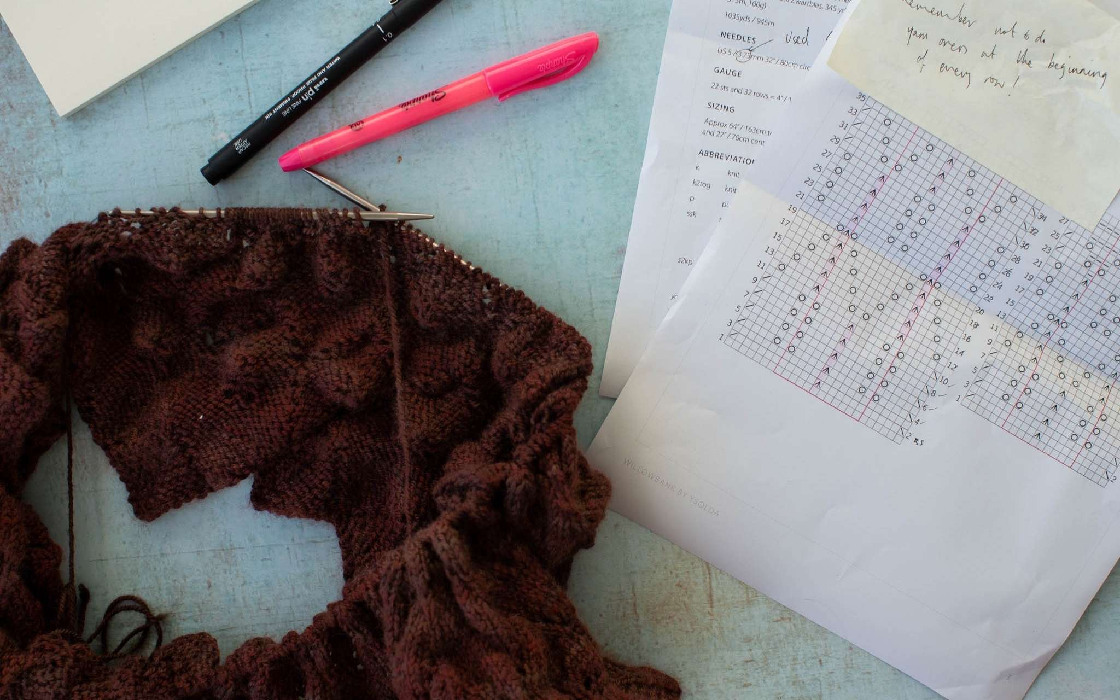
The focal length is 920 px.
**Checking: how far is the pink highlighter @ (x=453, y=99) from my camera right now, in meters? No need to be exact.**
0.37 meters

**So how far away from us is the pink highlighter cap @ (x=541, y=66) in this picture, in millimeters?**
371 millimeters

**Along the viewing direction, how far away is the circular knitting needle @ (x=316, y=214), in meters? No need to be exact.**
0.36 meters

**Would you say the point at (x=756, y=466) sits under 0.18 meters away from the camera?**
No

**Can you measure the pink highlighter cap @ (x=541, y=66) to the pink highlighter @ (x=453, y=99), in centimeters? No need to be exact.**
4 centimeters

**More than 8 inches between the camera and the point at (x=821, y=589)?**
Yes

